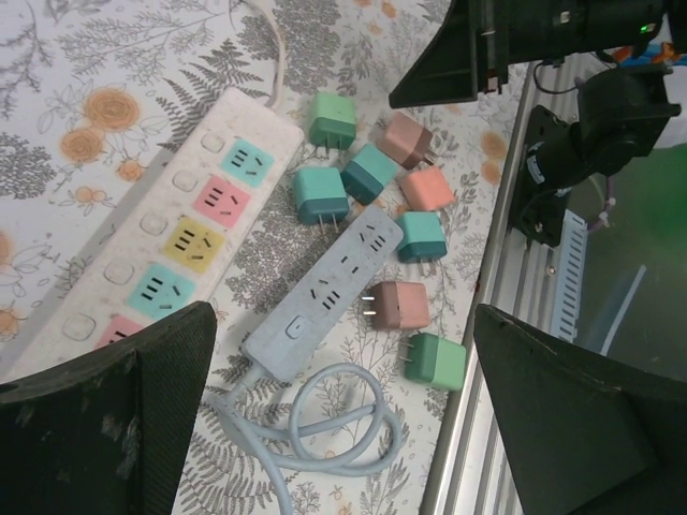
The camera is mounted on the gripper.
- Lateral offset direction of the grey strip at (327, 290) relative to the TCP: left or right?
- Left, as far as I can tell.
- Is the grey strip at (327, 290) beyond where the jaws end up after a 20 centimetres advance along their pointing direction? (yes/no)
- No.
